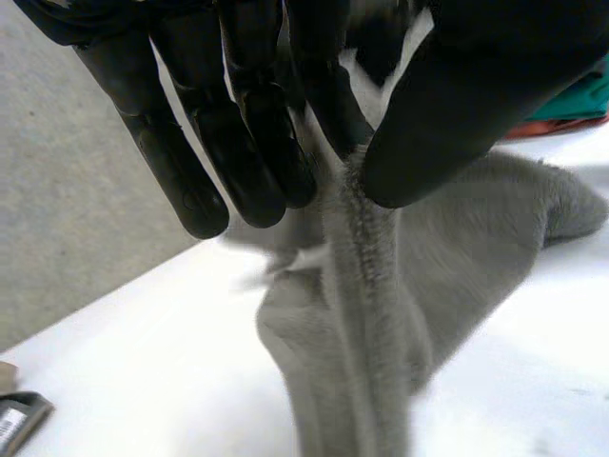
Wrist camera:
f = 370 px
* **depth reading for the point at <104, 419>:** 35 centimetres
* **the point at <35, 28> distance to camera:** 58 centimetres
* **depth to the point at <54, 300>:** 63 centimetres
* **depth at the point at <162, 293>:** 58 centimetres
